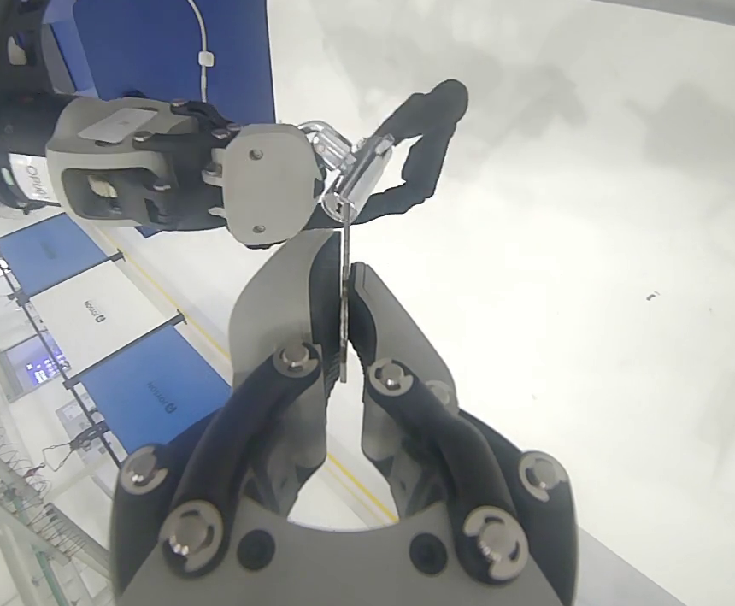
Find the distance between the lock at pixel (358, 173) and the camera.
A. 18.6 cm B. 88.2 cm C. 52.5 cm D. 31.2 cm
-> A. 18.6 cm
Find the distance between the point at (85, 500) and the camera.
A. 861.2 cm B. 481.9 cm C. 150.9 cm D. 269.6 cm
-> B. 481.9 cm
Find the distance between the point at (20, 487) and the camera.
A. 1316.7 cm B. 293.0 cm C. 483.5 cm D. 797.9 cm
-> C. 483.5 cm
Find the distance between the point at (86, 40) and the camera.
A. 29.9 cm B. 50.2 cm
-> B. 50.2 cm
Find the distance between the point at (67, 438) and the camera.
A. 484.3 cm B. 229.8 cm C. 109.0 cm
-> A. 484.3 cm
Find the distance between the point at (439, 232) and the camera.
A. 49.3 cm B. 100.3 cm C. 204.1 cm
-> A. 49.3 cm
